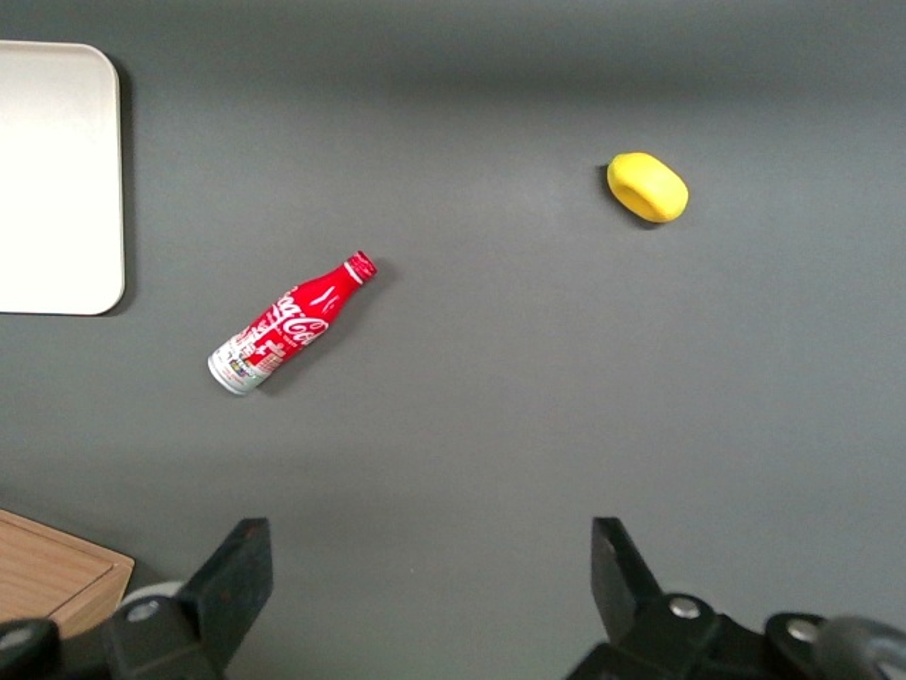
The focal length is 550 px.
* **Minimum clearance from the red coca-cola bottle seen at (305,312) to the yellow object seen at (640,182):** 243 mm
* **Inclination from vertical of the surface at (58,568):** 2 deg
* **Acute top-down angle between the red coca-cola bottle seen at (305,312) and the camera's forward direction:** 57 deg
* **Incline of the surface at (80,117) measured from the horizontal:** 3 deg
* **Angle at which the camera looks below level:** 86 deg
